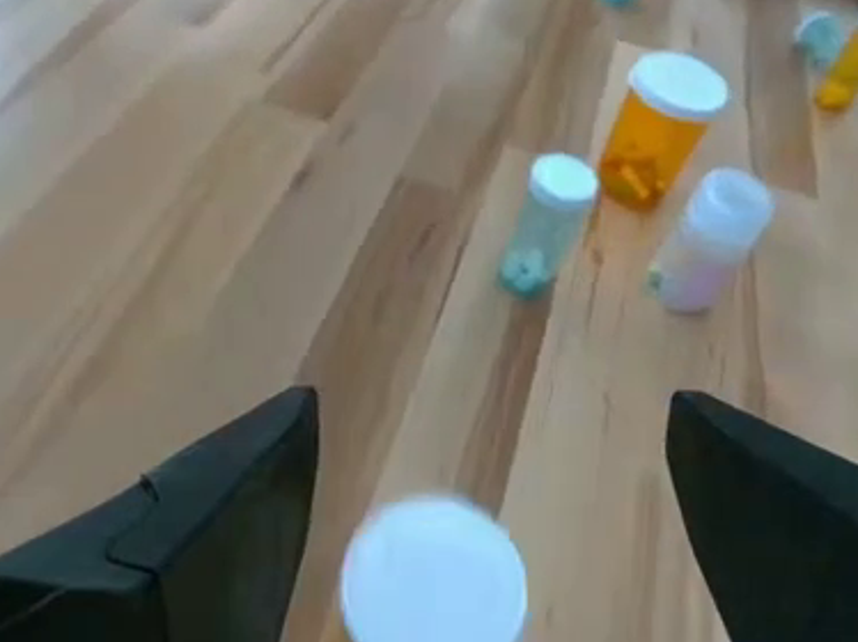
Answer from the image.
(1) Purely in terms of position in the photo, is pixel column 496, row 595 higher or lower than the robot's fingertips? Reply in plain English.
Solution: In the photo, pixel column 496, row 595 appears lower than the robot's fingertips.
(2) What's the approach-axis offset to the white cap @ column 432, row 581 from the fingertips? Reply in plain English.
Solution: Roughly 4.7 cm.
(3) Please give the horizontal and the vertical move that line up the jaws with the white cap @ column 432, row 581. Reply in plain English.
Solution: About 1.2 cm to the left and 6.9 cm down.
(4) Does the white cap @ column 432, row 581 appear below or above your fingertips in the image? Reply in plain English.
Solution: The white cap @ column 432, row 581 appears below the fingertips in the image.
